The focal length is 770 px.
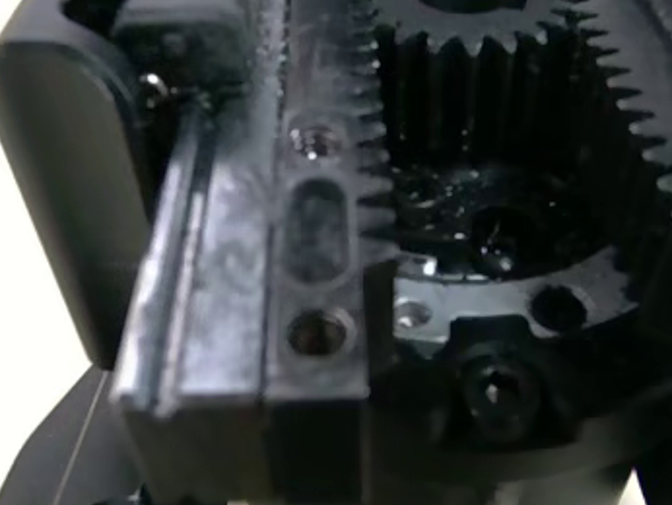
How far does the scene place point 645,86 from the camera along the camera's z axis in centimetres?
5.7

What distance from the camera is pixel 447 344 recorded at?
0.061 meters

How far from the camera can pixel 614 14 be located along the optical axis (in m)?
0.061

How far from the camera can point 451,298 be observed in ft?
0.201

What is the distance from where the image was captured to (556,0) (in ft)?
0.223

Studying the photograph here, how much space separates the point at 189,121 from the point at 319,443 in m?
0.026

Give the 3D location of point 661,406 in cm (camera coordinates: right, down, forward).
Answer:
(2.6, 1.2, 6.0)

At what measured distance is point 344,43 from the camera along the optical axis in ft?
0.198

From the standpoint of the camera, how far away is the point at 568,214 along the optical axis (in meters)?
0.069

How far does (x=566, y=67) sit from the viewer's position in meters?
0.066

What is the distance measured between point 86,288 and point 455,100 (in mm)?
37

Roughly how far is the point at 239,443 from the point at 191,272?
0.013 meters

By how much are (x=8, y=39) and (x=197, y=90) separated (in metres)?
0.014

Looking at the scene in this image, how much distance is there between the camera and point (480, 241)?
7.0 centimetres

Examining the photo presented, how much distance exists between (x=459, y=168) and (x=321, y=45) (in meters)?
0.020

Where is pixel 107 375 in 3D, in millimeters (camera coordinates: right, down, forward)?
(-22, 12, 73)

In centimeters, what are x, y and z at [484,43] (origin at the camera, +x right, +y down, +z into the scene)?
(1.3, -1.8, 6.7)

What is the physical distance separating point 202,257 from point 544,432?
0.030m
